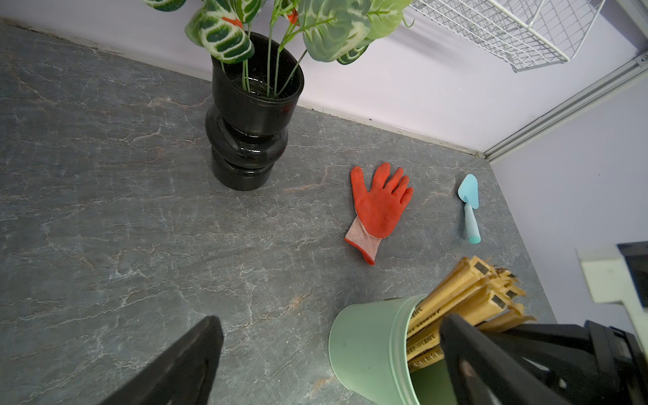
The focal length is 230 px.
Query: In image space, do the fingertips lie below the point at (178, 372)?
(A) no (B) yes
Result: (A)
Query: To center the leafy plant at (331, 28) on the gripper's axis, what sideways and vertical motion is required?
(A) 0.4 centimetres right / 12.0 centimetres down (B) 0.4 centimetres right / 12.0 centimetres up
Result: (B)
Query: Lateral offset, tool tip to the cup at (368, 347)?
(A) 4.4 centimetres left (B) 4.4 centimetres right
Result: (B)
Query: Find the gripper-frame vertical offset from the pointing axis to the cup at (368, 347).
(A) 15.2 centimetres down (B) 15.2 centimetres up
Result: (A)
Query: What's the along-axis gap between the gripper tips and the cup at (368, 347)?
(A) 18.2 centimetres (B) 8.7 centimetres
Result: (B)
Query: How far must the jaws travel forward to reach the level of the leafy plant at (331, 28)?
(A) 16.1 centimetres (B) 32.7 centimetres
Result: (A)
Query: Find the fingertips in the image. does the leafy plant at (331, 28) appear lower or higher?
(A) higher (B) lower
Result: (A)
